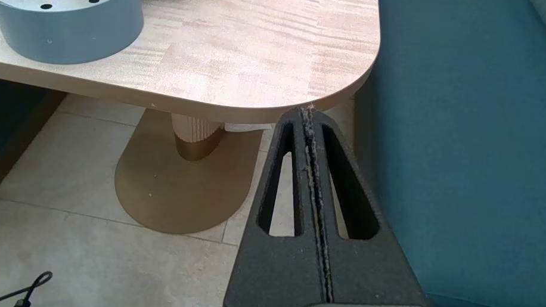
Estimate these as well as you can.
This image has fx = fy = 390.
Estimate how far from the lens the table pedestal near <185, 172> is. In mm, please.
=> approx. 1156 mm
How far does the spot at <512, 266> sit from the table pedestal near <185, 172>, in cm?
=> approx. 85.1 cm
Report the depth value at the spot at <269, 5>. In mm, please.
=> approx. 413 mm
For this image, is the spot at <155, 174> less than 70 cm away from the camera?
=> no
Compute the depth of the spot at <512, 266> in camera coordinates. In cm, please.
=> approx. 61.1 cm
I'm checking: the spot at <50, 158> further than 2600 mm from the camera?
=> no
